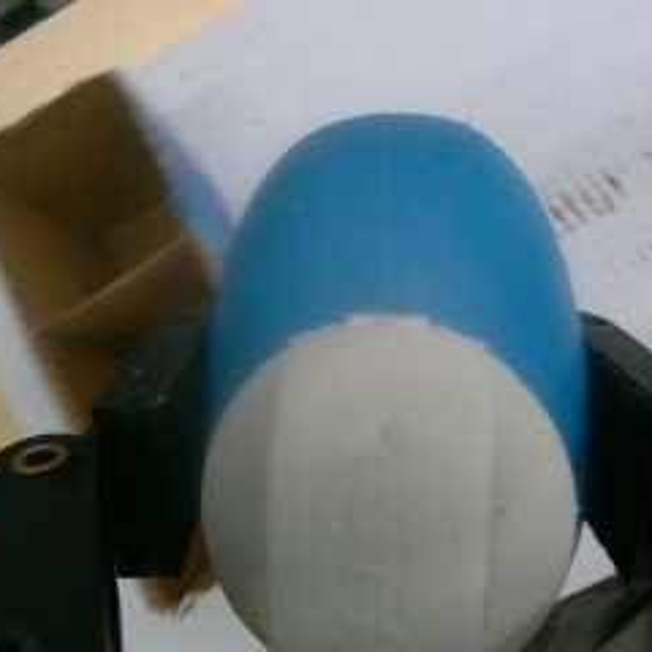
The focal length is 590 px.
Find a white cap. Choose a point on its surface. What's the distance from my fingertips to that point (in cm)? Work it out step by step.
Where the fingertips would meet: pixel (371, 365), depth ≈ 11.4 cm
White cap: pixel (389, 495), depth ≈ 5.6 cm
Ahead = object depth - fingertip depth = 5.6 - 11.4 = -5.8 cm
Right of the fingertips ≈ -0.3 cm
Down from the fingertips ≈ 0.9 cm
Total distance = sqrt(ahead^2 + right^2 + down^2) = sqrt((-5.8)^2 + (-0.3)^2 + 0.9^2) = 5.9 cm
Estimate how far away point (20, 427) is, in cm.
46.6
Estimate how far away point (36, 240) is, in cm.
35.2
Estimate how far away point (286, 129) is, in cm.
45.0
